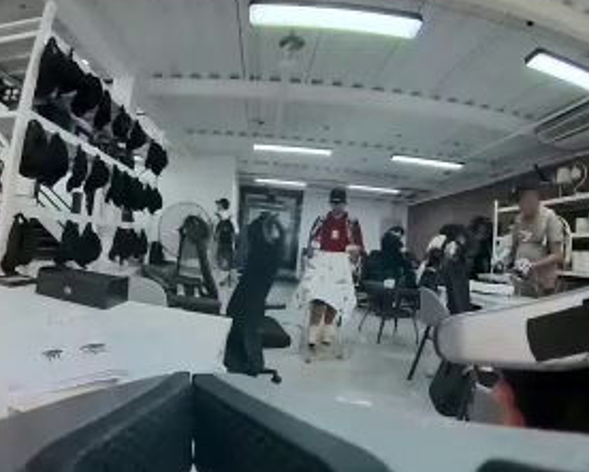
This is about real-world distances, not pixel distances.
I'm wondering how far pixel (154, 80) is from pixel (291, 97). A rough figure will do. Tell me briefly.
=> They're about 1.7 meters apart.
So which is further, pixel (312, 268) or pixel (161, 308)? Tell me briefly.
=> Looks like pixel (312, 268).
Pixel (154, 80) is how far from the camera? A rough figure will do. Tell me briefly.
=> The depth is 3.3 meters.
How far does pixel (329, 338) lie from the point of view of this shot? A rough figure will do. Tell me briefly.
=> That's 3.2 meters.
